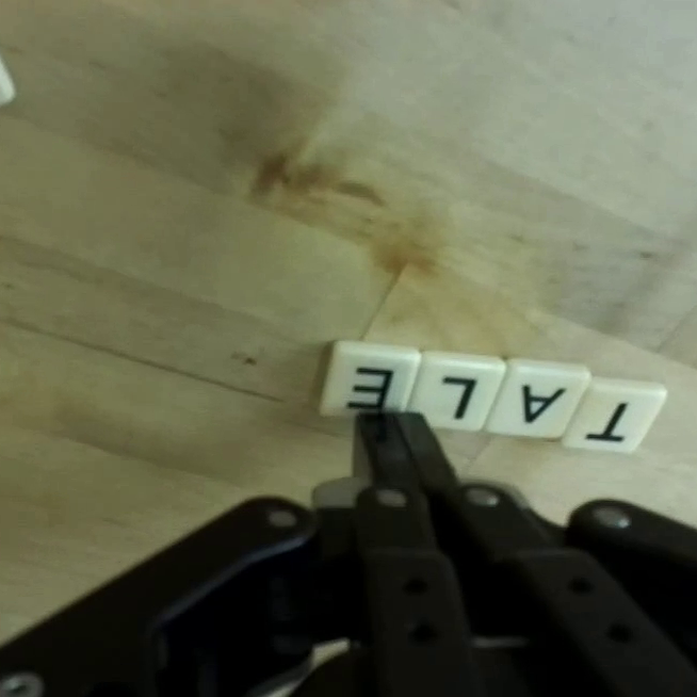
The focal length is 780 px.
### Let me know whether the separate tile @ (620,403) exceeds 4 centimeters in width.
No

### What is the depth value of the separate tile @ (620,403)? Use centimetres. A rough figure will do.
18 centimeters

